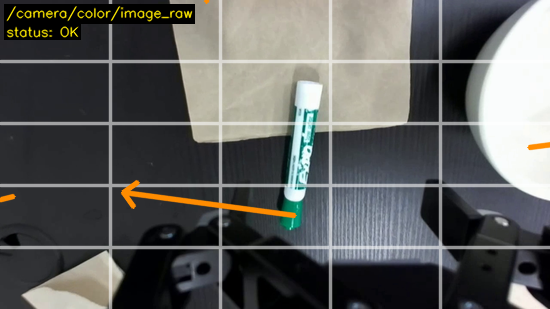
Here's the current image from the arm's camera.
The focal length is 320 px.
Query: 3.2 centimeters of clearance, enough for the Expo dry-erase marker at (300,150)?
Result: Yes.
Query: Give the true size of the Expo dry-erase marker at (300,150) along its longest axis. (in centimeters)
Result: 11.8 centimeters.
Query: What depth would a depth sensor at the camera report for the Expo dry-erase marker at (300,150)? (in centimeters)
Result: 22.8 centimeters.
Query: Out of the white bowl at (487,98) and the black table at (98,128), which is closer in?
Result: The white bowl.
